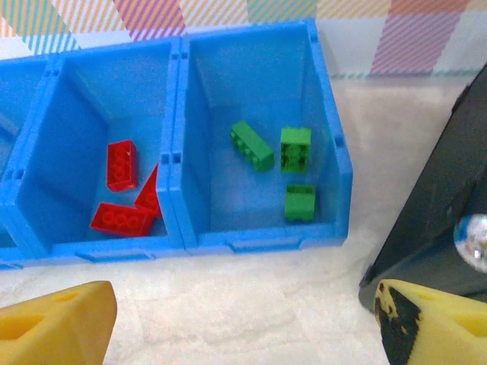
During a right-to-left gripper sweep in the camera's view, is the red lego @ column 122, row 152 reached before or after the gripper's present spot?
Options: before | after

after

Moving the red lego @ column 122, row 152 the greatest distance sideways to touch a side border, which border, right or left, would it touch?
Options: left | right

right

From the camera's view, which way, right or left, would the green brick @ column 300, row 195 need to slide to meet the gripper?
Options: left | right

left

